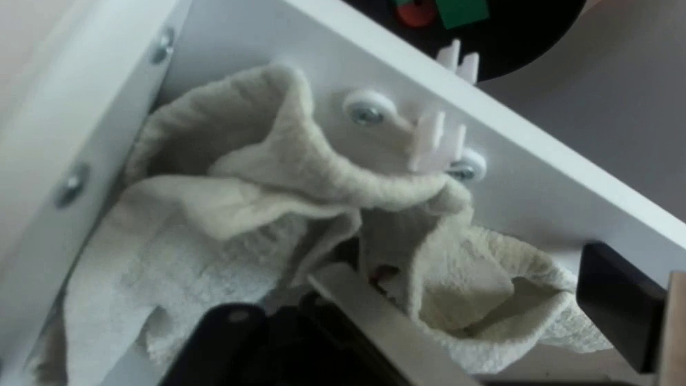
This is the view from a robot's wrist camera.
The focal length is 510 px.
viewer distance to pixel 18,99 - 6.7 cm
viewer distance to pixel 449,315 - 16.4 cm
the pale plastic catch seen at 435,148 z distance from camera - 11.8 cm
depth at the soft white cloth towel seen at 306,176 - 11.2 cm
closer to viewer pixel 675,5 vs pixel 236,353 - Pixel 236,353
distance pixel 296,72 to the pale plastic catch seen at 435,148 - 3.6 cm
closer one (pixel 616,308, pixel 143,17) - Pixel 143,17
